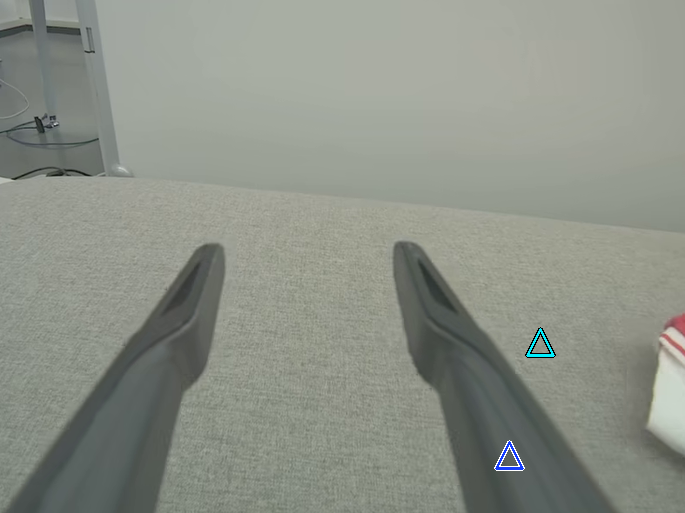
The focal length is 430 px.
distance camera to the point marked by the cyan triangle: 11 inches
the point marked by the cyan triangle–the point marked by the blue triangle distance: 9 inches
